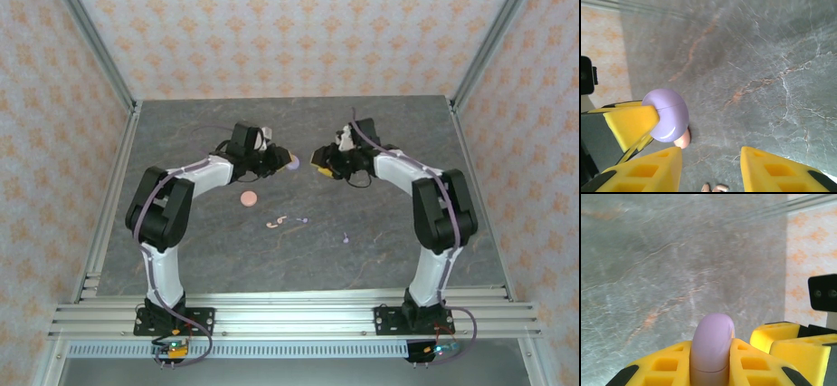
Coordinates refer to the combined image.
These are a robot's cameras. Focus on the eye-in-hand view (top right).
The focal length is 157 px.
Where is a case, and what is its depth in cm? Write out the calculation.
Position in the image: (667, 112)
Opposite edges: (659, 88), (674, 140)
Span in pixels = sqrt((674 - 659)**2 + (140 - 88)**2) = 54 px
Real span ~ 4.8 cm
Distance = focal length * real span / span in pixels = 157 * 4.8 / 54 = 14.0 cm
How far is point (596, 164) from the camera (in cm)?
13.2
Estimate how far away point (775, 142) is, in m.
0.160
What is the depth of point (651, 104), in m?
0.134
